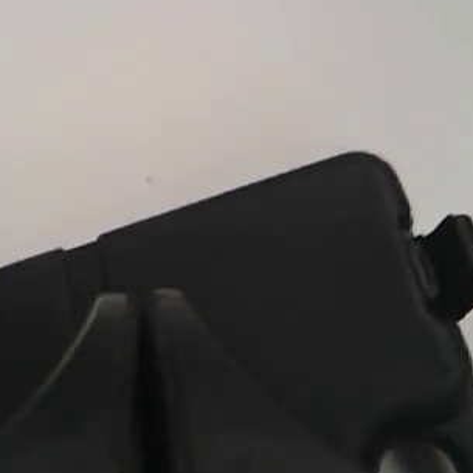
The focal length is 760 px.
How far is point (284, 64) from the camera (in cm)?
31.2
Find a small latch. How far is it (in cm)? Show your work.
Pixel: (455, 250)
Endpoints: (437, 225), (471, 308)
Span in pixels = sqrt((471 - 437)^2 + (308 - 225)^2) = 90 px
Real span: about 2.7 cm
Distance from the camera = focal length * real span / span in pixels = 760 * 2.7 / 90 = 22.8 cm
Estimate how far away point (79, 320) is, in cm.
24.7
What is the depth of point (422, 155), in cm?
28.7
